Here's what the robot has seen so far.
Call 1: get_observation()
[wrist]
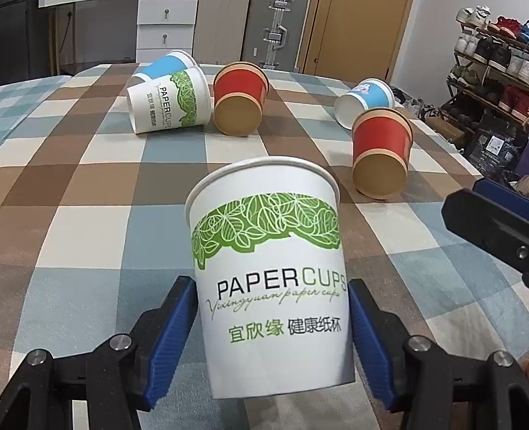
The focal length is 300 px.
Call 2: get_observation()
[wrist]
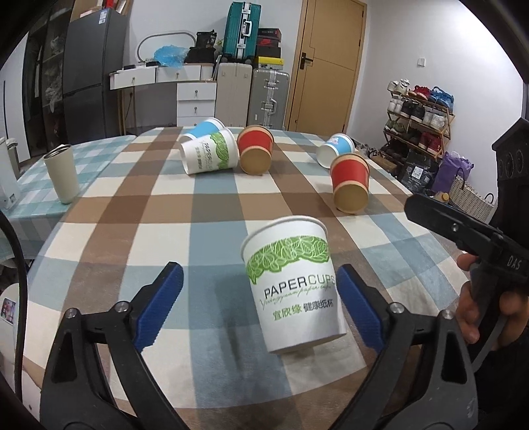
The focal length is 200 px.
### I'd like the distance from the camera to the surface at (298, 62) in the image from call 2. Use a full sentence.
The surface at (298, 62) in the image from call 2 is at a depth of 80.5 inches.

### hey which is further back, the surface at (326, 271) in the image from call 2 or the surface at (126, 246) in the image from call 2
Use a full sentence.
Ranking the surface at (326, 271) in the image from call 2 and the surface at (126, 246) in the image from call 2 by depth, the farther comes out as the surface at (126, 246) in the image from call 2.

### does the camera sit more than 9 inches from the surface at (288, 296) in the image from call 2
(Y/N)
N

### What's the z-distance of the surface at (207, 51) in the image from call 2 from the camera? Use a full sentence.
From where the picture was taken, the surface at (207, 51) in the image from call 2 is about 54.6 inches away.

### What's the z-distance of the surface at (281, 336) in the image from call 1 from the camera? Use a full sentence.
Seen from the camera, the surface at (281, 336) in the image from call 1 lies at a depth of 3.6 inches.

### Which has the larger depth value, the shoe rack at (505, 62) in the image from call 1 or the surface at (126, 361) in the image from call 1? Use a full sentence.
Between the shoe rack at (505, 62) in the image from call 1 and the surface at (126, 361) in the image from call 1, the greater distance from the camera belongs to the shoe rack at (505, 62) in the image from call 1.

